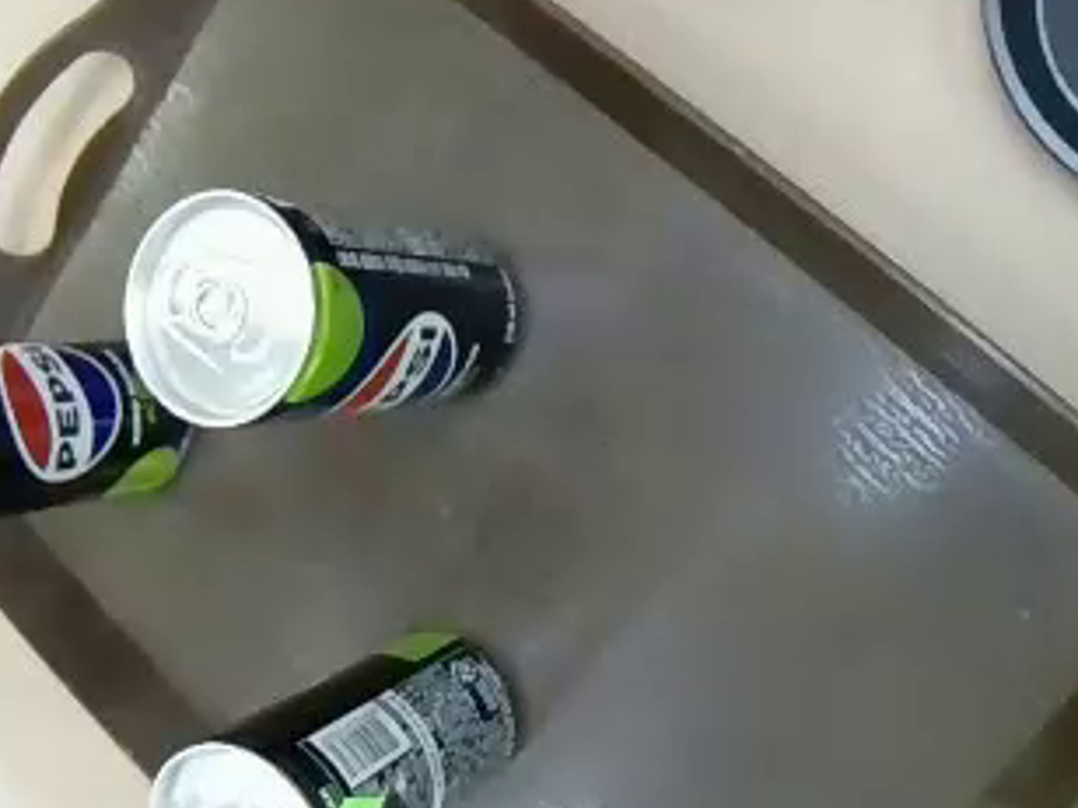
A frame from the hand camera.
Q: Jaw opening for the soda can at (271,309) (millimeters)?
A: 42 mm
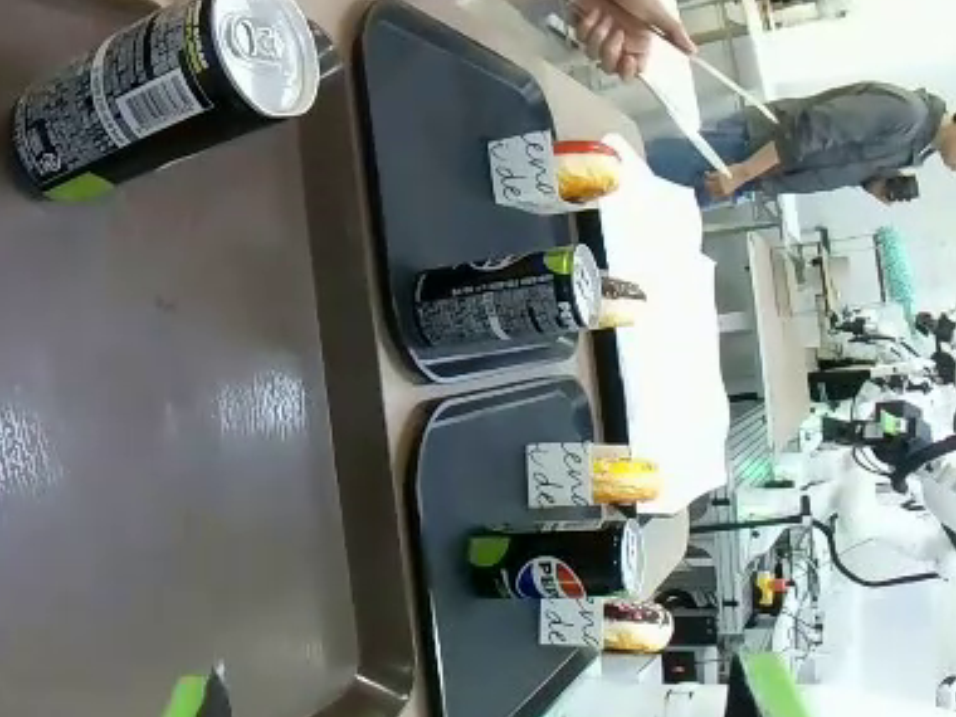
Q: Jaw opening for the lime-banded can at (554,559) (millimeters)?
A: 49 mm
